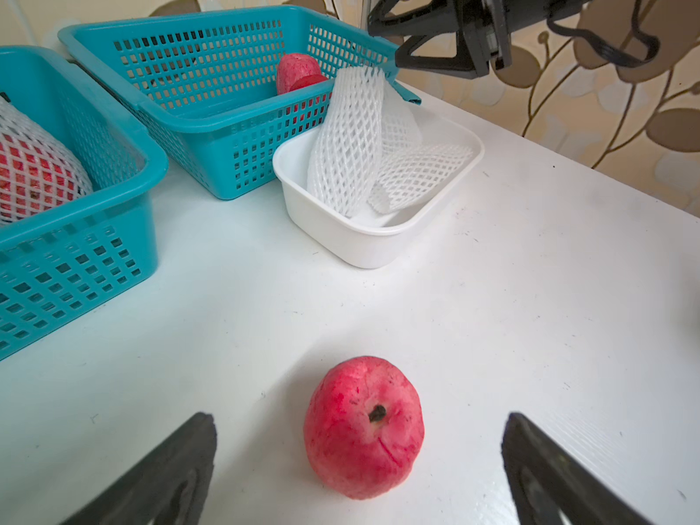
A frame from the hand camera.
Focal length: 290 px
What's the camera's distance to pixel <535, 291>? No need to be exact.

12 inches

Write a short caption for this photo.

Gripper poised over a tabletop fruit

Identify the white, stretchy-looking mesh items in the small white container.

They are foam net sleeves of the kind used to protect fruit.

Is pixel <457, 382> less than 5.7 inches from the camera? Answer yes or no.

no

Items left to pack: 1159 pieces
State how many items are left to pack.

There are 1159 pieces left to pack.

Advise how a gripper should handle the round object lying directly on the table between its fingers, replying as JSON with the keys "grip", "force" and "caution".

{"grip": "close the fingers evenly on opposite sides", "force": "gentle", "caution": "avoid squeezing hard or dropping it, as it may bruise or dent"}

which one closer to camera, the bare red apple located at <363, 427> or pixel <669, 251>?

the bare red apple located at <363, 427>

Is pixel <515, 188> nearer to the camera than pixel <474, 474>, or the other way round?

pixel <474, 474>

